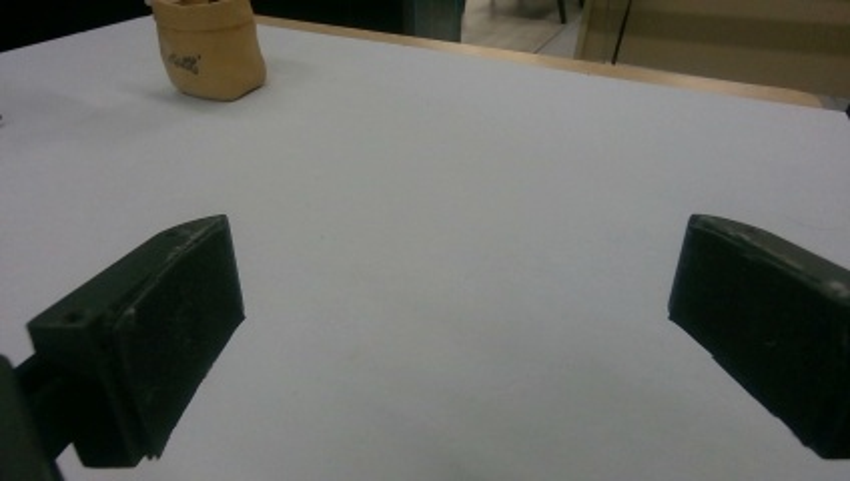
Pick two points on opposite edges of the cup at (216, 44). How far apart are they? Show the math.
True size ≈ 8.3 cm
Opposite edges: (161, 57), (257, 35)
Apparent size = √((257 − 161)² + (57 − 35)²) = 98 px
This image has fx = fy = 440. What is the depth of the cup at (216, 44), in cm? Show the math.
Depth = focal length × true size / apparent size = 440 × 8.3 / 98 = 37.3 cm
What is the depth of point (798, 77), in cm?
126.0
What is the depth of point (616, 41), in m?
1.392
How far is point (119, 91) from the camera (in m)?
0.404
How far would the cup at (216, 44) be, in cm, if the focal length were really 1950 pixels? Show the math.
Depth = focal length × true size / apparent size = 1950 × 8.3 / 98 = 165.2 cm
